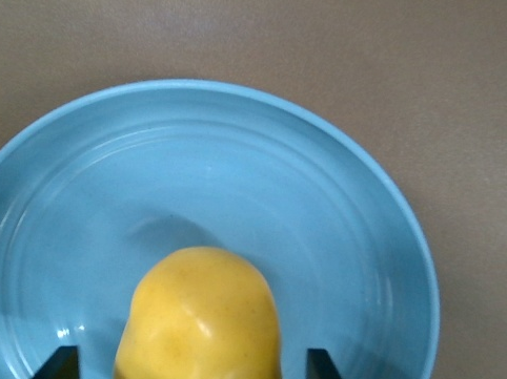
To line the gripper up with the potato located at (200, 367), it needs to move 3 mm right.
